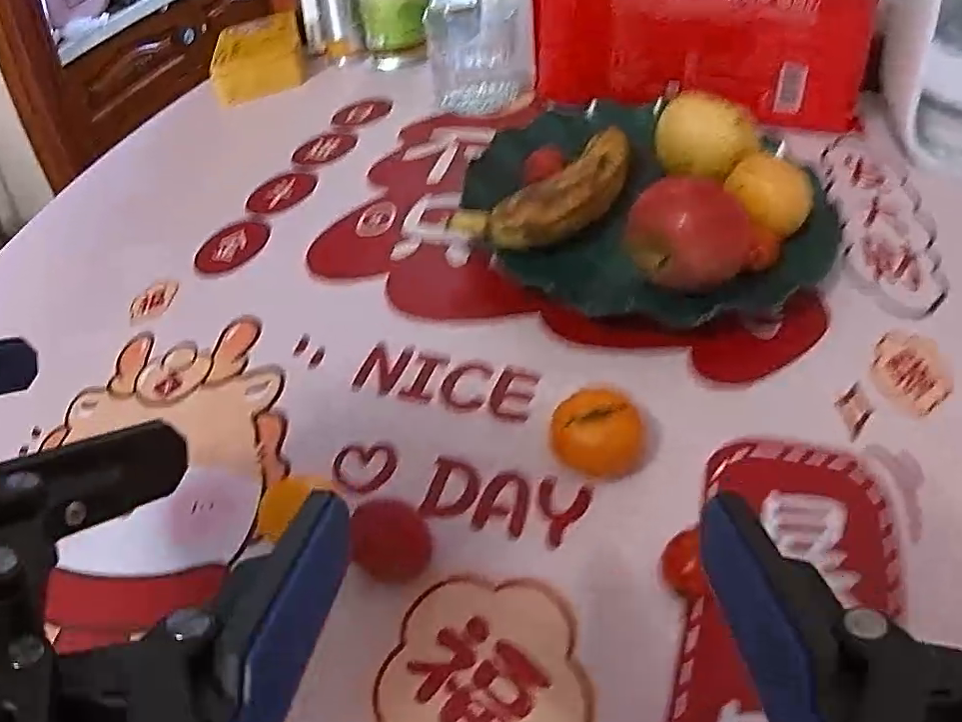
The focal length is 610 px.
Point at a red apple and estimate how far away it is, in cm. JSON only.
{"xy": [691, 238], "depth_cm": 28.5}
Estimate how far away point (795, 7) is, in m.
0.39
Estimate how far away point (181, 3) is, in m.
1.26
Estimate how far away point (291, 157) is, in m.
0.47
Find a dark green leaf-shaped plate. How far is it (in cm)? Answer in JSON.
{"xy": [585, 274], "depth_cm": 33.7}
